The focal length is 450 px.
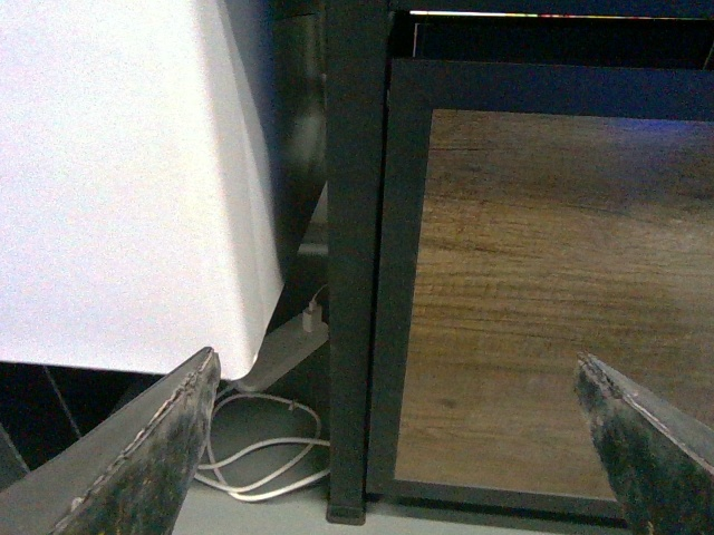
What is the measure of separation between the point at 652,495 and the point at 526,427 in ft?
1.311

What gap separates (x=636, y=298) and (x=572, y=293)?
0.049 metres

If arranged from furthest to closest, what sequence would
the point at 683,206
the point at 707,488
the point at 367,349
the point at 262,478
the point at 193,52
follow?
1. the point at 262,478
2. the point at 367,349
3. the point at 683,206
4. the point at 193,52
5. the point at 707,488

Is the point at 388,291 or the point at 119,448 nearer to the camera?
the point at 119,448

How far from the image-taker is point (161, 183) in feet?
0.806

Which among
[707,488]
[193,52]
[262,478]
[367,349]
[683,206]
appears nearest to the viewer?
[707,488]

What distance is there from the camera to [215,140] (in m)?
0.246

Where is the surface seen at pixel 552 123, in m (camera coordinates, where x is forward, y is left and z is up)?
(0.288, -0.128, 0.097)

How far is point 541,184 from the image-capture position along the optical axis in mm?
310

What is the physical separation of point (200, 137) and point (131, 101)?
1.45 inches

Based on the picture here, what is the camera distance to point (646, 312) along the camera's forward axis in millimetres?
355

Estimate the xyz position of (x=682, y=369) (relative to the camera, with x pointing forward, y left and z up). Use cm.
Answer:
(37.9, -28.1, -8.5)

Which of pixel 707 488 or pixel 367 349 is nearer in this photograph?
pixel 707 488

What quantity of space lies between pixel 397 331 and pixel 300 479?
1.239 feet

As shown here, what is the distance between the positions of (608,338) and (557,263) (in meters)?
0.089

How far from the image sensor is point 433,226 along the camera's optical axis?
332mm

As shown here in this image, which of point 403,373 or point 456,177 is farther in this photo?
point 403,373

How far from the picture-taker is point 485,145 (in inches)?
11.75

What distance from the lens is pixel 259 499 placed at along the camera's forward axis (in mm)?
628

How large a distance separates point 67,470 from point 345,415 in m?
0.410

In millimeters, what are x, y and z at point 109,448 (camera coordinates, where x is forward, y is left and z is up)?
(67, 37, -27)

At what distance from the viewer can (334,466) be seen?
513mm

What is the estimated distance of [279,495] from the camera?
62.9 centimetres
